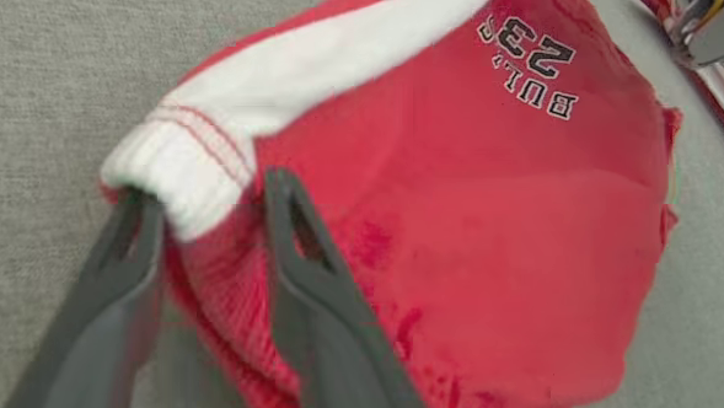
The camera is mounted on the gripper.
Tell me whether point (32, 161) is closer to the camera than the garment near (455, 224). yes
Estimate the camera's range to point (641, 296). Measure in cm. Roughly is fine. The camera is 28 centimetres from point (641, 296).
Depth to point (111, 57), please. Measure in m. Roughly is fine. Close to 0.16 metres.
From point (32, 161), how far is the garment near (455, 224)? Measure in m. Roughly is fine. About 0.14 metres.
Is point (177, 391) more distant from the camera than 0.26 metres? no
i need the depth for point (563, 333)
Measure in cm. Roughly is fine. The depth is 23 centimetres.
